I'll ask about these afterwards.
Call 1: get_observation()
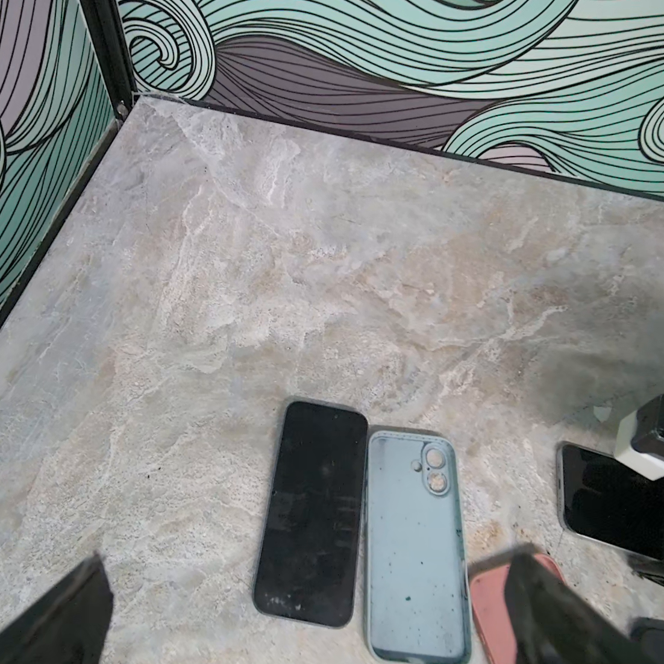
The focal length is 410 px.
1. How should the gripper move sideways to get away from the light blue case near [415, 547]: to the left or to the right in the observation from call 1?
Left
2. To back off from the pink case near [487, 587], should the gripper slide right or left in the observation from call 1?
Left
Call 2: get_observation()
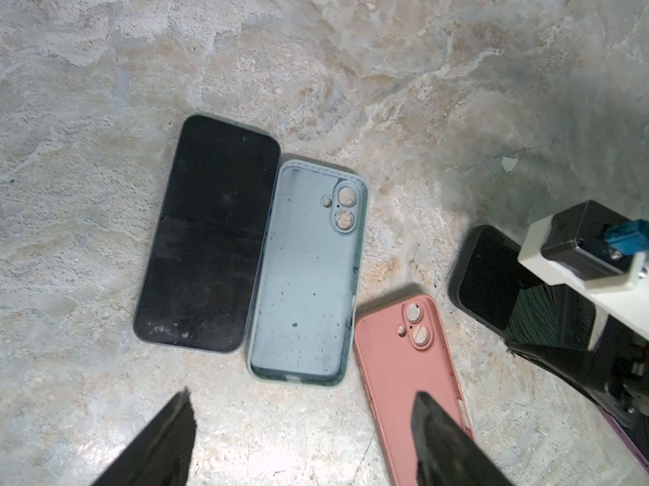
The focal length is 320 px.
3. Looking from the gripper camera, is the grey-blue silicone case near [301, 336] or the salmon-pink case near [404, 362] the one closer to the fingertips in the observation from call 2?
The grey-blue silicone case
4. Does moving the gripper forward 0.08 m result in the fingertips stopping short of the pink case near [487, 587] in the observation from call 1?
Yes
